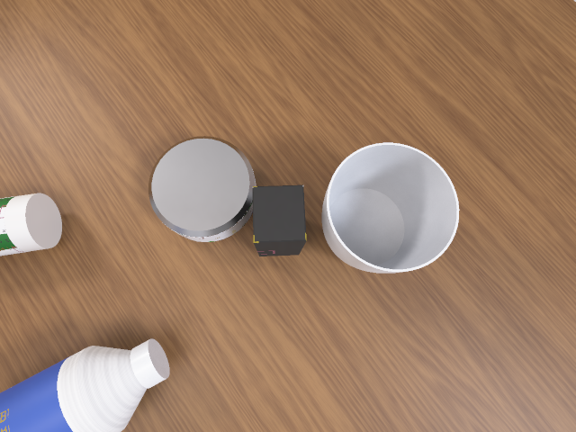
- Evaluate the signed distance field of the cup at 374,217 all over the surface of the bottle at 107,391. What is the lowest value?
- about 147 mm
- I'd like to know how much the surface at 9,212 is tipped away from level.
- about 8°
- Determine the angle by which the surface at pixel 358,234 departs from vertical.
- about 90°
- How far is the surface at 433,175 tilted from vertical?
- about 1°
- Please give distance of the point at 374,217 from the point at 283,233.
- about 114 mm
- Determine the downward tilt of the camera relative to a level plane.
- about 77°
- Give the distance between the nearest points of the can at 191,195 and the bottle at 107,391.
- about 79 mm
